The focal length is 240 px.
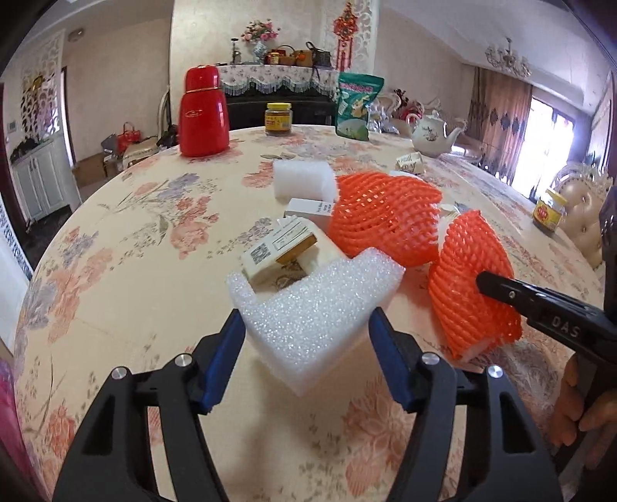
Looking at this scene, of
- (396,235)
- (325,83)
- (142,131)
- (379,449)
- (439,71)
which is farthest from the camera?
(439,71)

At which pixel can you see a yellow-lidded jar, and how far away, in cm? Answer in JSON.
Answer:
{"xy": [278, 119], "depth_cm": 66.1}

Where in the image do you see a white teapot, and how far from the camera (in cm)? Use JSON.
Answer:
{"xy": [434, 135], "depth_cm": 64.6}

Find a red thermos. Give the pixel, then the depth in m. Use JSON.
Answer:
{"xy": [203, 112], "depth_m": 0.453}

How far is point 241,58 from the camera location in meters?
1.817

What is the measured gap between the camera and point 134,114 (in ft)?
7.883

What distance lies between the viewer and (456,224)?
178 mm

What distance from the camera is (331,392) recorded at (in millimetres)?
137

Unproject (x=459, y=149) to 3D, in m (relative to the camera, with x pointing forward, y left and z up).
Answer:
(3.277, -2.671, 1.856)

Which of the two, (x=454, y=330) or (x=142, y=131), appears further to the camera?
(x=142, y=131)

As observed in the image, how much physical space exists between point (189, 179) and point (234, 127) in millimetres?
1931

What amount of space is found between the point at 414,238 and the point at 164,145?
2494 millimetres

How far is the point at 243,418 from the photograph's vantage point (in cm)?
11.8

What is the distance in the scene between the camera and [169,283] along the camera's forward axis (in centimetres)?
19.9

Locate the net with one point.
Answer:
(471,278)

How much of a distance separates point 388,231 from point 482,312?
105 mm

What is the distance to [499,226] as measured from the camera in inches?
13.86

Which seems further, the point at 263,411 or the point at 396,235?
the point at 396,235

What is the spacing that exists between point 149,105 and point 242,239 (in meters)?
3.893

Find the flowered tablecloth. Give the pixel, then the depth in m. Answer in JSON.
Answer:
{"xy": [135, 270], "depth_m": 0.206}

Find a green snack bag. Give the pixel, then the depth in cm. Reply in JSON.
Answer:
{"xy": [357, 106], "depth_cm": 66.5}

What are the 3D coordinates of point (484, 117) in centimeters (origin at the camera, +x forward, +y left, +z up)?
(345.5, -387.6, 299.3)

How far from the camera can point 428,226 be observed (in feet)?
0.607
